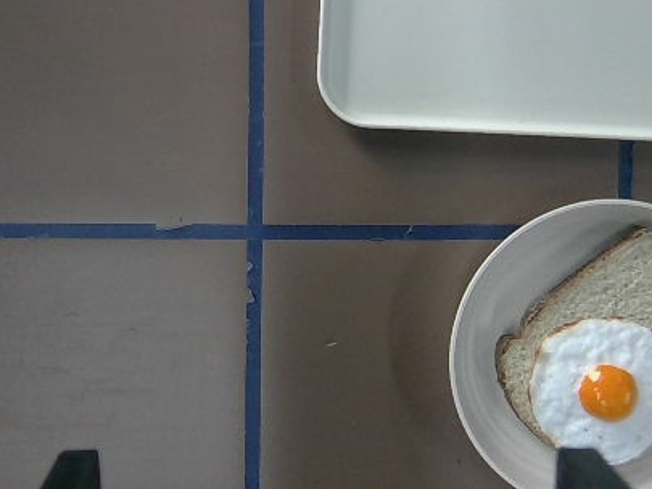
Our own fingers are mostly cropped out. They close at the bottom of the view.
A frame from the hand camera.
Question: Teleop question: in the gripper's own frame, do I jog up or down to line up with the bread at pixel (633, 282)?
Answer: down

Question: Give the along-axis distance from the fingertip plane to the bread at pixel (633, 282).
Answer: 12.0 inches

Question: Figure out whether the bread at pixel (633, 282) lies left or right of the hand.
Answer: right

